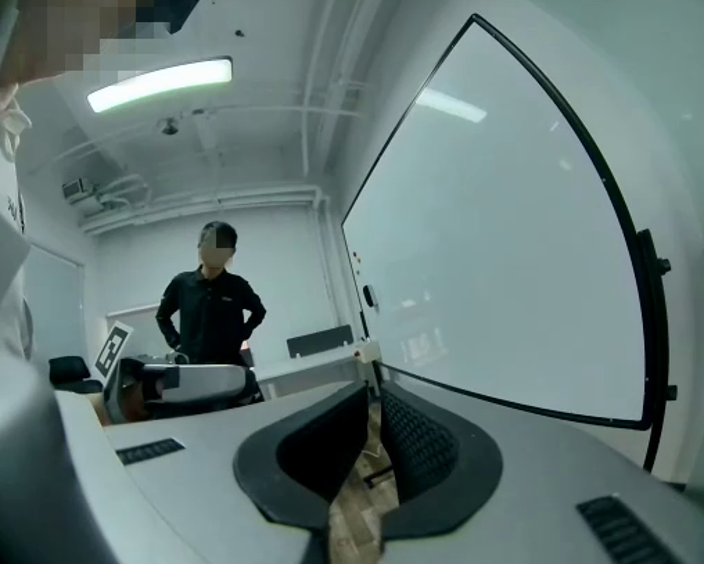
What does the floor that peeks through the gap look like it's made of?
Wood or wood-look planks

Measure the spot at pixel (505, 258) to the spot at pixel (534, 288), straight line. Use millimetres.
86

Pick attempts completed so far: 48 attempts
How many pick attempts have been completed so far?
So far, 48 attempts have been completed.

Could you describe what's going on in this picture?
This is a wide, curved view of a pale room with pipes along the ceiling and a lit lamp overhead. A person in a dark shirt stands near some equipment at the back, and part of another person shows at the left edge. A big glossy panel with a black frame fills much of the right side.

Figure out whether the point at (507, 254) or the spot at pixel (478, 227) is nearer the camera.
point at (507, 254)

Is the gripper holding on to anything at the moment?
No, there's nothing between its black jaws.

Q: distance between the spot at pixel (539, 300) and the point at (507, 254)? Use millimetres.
111

